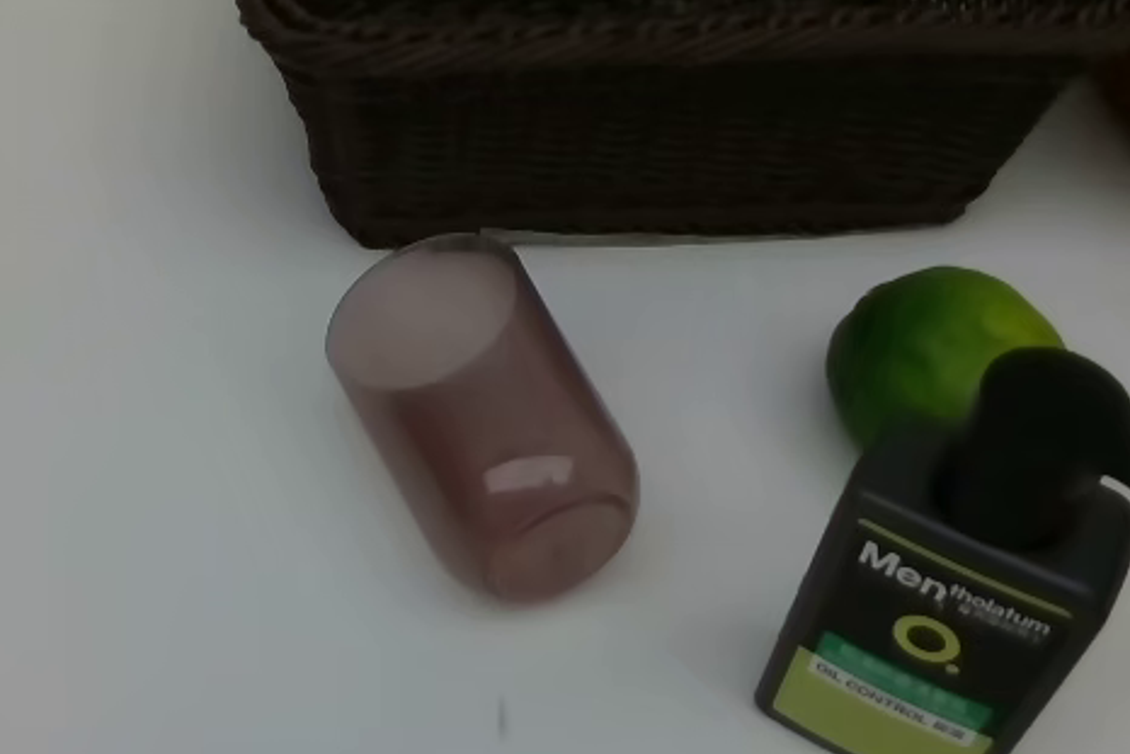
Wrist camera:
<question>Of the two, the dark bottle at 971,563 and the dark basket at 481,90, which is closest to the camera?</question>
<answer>The dark bottle, by the look of it.</answer>
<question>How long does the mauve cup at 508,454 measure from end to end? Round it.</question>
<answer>It's 0.11 meters long.</answer>
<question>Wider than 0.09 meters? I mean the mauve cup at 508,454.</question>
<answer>Nope.</answer>
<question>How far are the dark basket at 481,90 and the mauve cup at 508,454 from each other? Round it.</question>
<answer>Around 0.13 meters, point to point.</answer>
